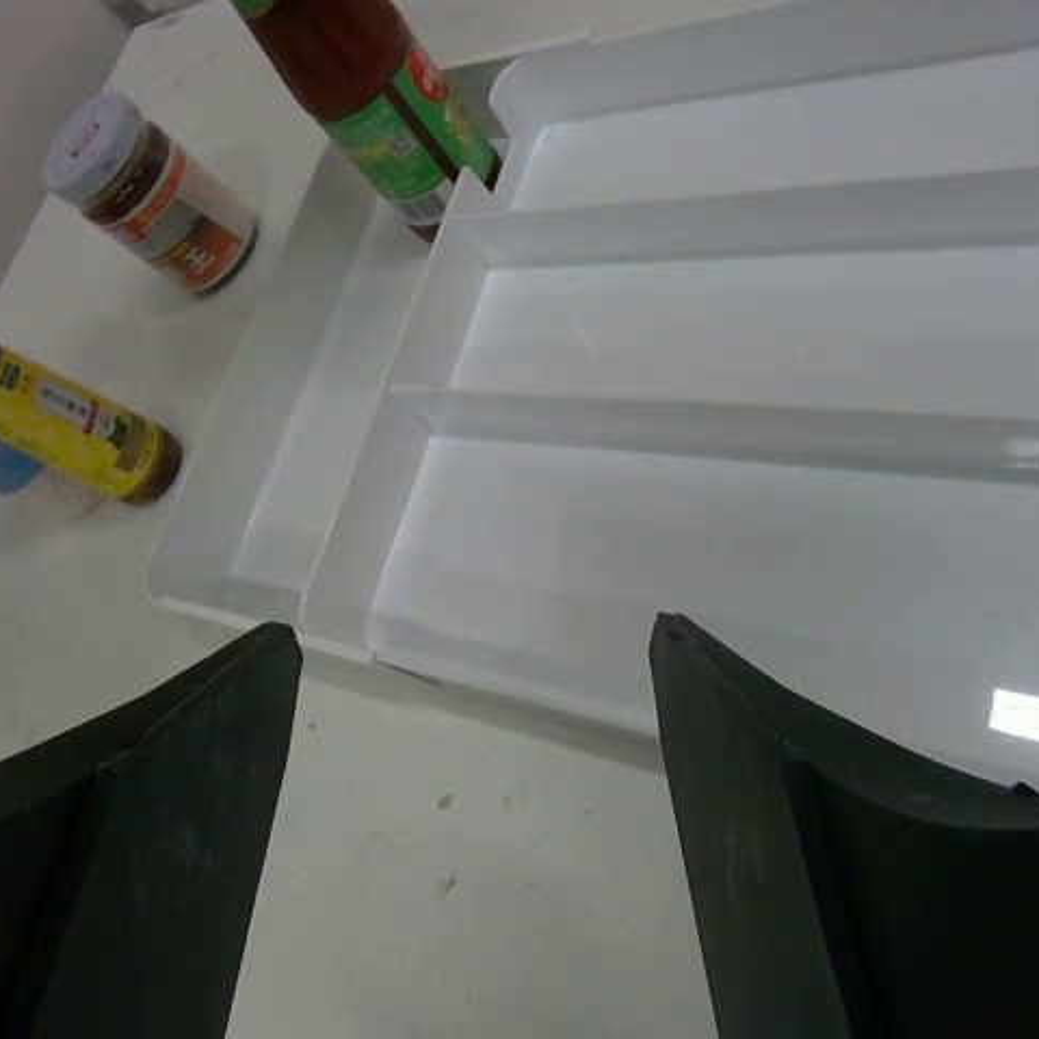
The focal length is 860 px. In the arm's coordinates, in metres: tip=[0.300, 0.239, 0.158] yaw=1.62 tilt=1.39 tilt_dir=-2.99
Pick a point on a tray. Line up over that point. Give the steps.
Tray: pixel (797, 351)
Where the gripper would land: (711, 776)
Offset right in the image ≈ 0.050 m
Offset up in the image ≈ 0.135 m
Image right, in the arm's axes = (cos(yaw), sin(yaw)) = (cos(1.62), sin(1.62)) = (-0.049, 0.999)
Image up, in the arm's axes = (-sin(yaw), cos(yaw)) = (-0.999, -0.049)
Move = offset right × image right + offset up × image up = 0.050 × (-0.049, 0.999) + 0.135 × (-0.999, -0.049) = (-0.137, 0.043) m
Target = tip + move = (0.300, 0.239) + (-0.137, 0.043) = (0.163, 0.282) m
Distance to move = √((-0.137)² + 0.043²) = 0.144 m
Lined up before moving (within 0.02 m)? 0.144 ≥ 0.02, so no
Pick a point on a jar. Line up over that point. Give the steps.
Jar: pixel (115, 163)
Where the gripper would land: (711, 776)
Offset right in the image ≈ -0.227 m
Offset up in the image ≈ 0.301 m
Image right, in the arm's axes = (cos(yaw), sin(yaw)) = (cos(1.62), sin(1.62)) = (-0.049, 0.999)
Image up, in the arm's axes = (-sin(yaw), cos(yaw)) = (-0.999, -0.049)
Move = offset right × image right + offset up × image up = -0.227 × (-0.049, 0.999) + 0.301 × (-0.999, -0.049) = (-0.290, -0.242) m
Target = tip + move = (0.300, 0.239) + (-0.290, -0.242) = (0.010, -0.003) m
Distance to move = √((-0.290)² + (-0.242)²) = 0.378 m
Lined up before moving (within 0.02 m)? 0.378 ≥ 0.02, so no
